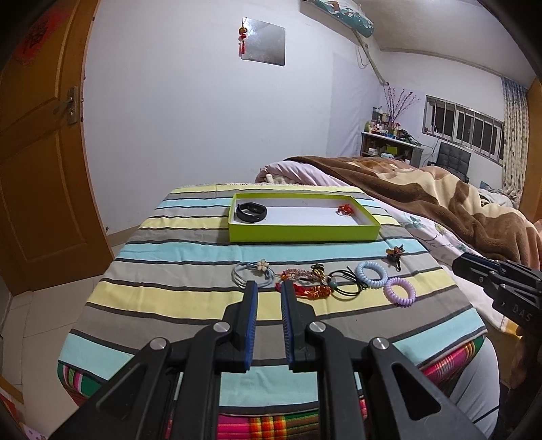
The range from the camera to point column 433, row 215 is 607 millimeters.
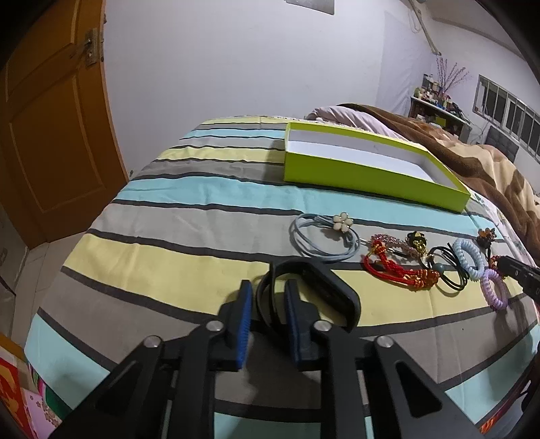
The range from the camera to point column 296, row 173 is 212 millimeters.
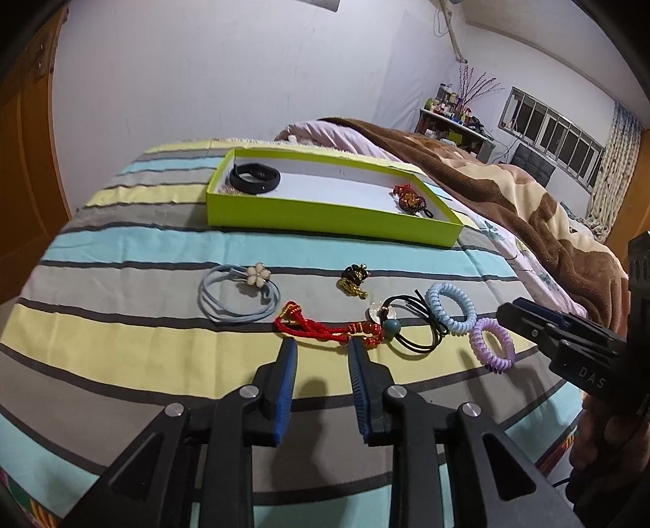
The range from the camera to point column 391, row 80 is 1435 millimeters.
